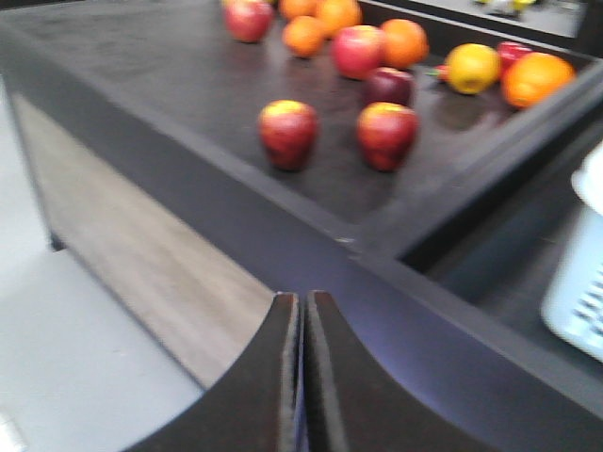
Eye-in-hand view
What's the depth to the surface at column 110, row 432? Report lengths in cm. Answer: 101.3 cm
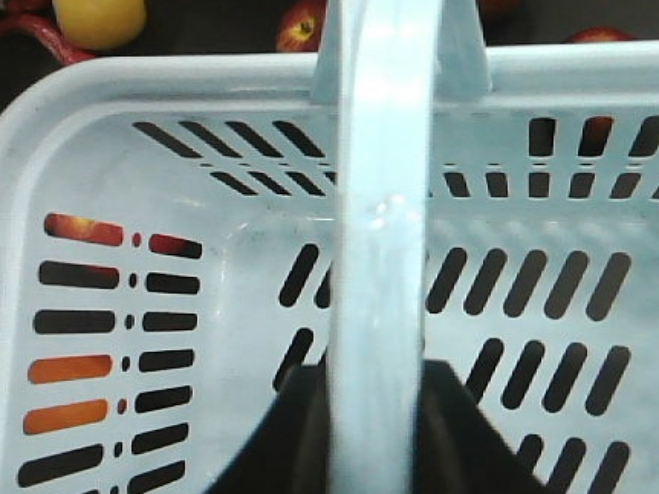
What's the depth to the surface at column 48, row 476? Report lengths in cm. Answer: 27.2 cm
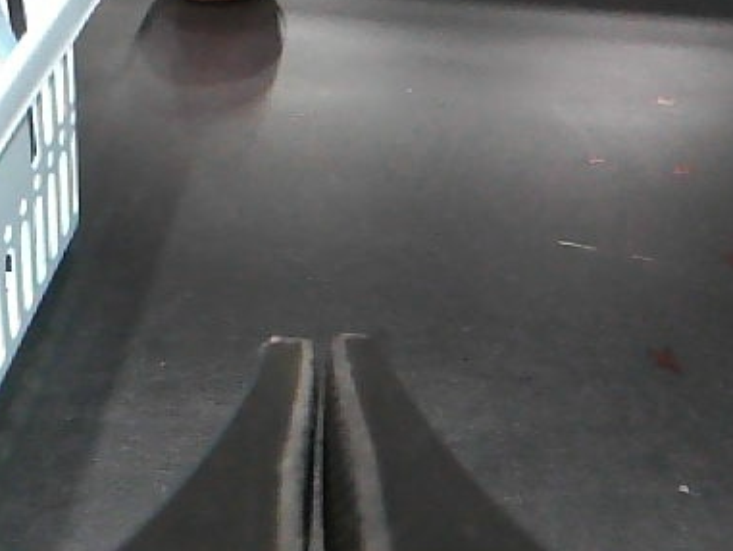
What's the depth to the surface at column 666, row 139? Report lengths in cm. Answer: 58.0 cm
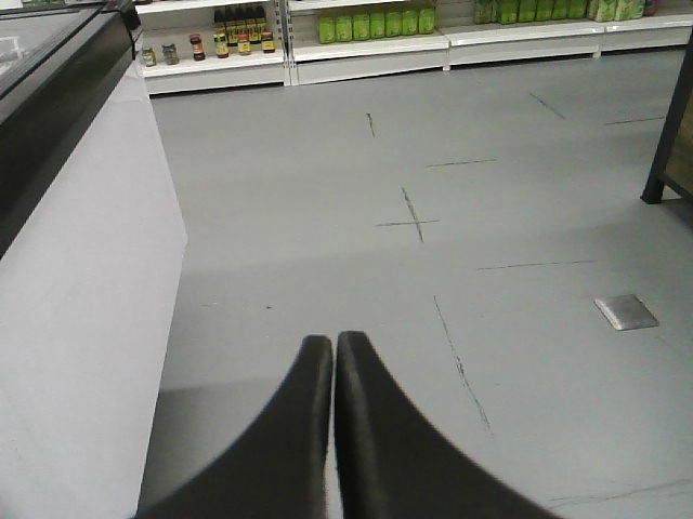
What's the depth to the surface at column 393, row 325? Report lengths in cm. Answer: 143.2 cm
